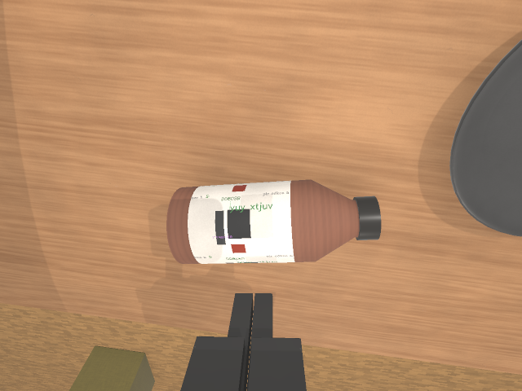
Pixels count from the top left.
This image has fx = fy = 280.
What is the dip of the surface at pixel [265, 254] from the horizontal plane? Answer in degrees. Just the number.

8

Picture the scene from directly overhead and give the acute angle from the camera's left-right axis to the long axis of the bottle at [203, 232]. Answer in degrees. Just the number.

8

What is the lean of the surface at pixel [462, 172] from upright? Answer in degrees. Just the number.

58

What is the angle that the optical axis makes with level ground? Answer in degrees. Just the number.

54

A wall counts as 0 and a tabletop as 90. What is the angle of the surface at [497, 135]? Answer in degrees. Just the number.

90

